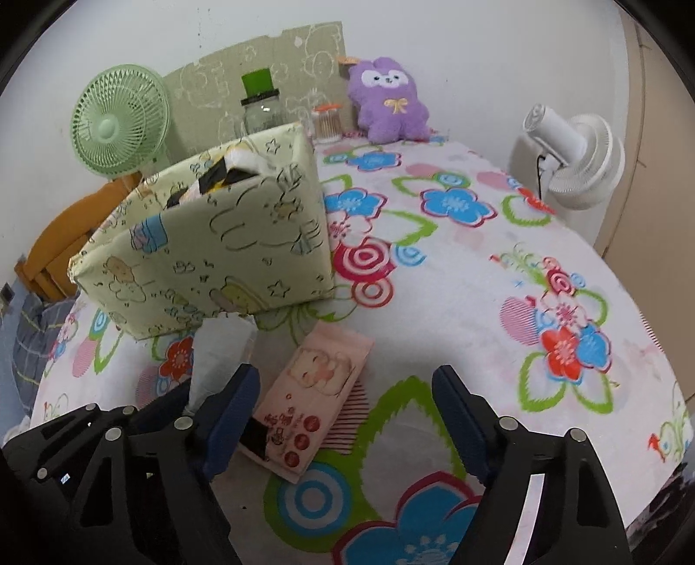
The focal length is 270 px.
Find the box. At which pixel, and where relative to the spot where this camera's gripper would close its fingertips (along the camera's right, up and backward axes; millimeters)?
(208, 243), offset (-77, 67, -4)

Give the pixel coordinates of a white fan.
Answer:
(573, 157)

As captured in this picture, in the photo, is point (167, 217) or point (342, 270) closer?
point (167, 217)

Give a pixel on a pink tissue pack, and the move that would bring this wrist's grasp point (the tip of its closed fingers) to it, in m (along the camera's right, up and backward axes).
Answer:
[321,391], offset (-0.014, -0.015, -0.011)

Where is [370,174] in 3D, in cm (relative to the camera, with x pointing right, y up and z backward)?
(3.3, 16.0, -32.2)

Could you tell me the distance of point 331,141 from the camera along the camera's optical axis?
1.536 feet

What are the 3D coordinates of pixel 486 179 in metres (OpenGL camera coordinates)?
(0.179, 0.150, -0.283)

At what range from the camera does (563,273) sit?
16.5 cm

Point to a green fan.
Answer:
(117,121)

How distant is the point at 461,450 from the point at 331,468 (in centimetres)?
6.7

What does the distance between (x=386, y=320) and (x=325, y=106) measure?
446 mm

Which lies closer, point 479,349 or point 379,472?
point 379,472

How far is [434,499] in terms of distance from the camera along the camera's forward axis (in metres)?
0.093

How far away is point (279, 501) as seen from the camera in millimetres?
101

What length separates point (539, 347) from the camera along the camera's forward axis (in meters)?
0.132

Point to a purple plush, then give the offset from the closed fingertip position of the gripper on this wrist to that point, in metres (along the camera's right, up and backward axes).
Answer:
(388, 100), offset (0.075, 0.385, -0.246)

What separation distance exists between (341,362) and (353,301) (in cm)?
4.7

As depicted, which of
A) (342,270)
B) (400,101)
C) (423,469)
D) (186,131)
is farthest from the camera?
(186,131)

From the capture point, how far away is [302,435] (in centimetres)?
12.3

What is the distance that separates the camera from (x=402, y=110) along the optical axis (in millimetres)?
380

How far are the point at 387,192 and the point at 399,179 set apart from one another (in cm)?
3.8

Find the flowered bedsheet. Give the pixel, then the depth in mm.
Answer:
(478, 283), 175 mm

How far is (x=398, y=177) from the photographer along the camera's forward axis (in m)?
0.307
